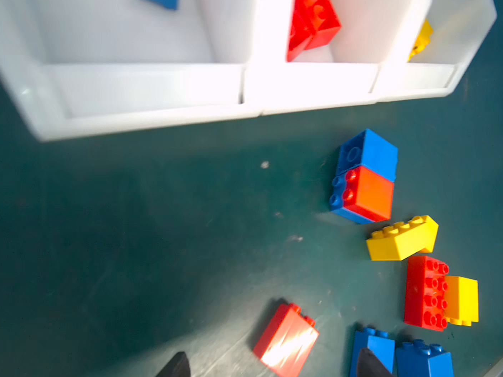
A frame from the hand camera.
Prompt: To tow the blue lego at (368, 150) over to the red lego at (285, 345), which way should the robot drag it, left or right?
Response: Left

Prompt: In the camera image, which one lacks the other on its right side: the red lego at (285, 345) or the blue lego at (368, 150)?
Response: The blue lego

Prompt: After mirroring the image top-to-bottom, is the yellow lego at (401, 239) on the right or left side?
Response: Right

